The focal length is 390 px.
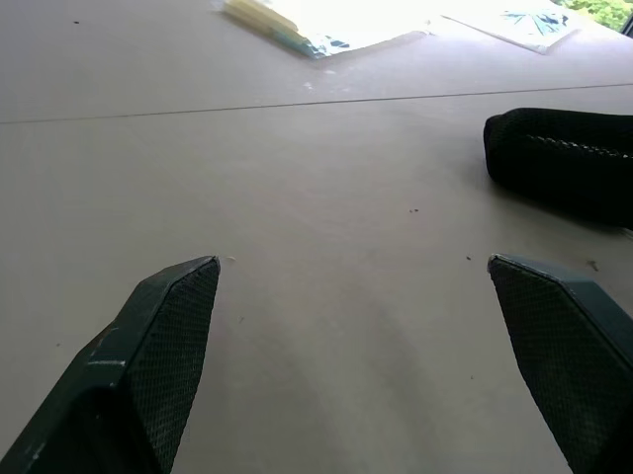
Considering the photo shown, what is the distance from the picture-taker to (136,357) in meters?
0.06

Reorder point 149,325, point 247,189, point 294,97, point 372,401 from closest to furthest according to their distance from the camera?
point 149,325 → point 372,401 → point 247,189 → point 294,97

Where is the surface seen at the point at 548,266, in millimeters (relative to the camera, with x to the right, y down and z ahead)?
(49, 6, 82)

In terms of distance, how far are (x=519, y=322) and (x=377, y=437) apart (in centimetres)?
6.6

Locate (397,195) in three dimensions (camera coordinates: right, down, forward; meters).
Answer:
(0.047, -0.025, 0.226)

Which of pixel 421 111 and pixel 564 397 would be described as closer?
pixel 564 397

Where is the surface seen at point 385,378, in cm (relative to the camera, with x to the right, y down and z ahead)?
(2.5, 5.1, 14.2)

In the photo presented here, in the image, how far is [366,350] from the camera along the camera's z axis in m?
0.15

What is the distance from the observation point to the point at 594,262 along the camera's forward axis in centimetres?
21.4

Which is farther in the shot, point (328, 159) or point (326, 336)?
point (328, 159)

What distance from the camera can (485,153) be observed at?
0.903ft

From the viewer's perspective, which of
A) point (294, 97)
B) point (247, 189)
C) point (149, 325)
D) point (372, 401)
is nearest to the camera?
point (149, 325)

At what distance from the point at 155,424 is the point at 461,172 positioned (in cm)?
23.7

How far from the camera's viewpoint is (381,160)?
9.76 inches

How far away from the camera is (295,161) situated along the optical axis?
0.23 m

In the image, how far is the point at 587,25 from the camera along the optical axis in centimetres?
59.3

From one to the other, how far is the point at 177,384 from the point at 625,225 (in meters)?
0.28

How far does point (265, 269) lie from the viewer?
169 mm

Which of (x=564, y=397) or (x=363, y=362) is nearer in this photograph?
(x=564, y=397)

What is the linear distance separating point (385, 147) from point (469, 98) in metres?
0.13

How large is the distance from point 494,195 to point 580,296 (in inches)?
7.45

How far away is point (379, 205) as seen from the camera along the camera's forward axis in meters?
0.22

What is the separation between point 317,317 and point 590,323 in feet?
0.34
